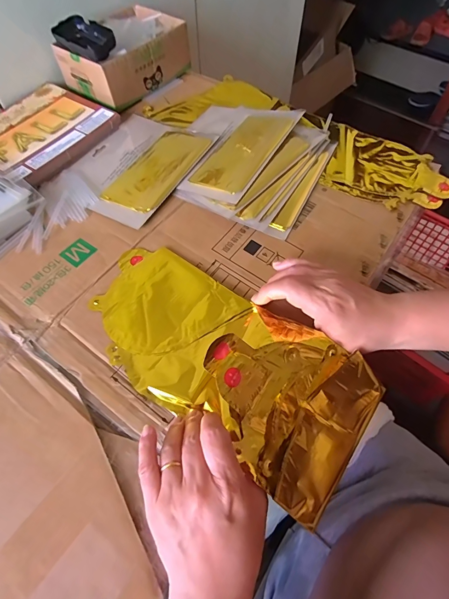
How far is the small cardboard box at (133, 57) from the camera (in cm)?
55.0
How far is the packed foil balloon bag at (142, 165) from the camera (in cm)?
46.2
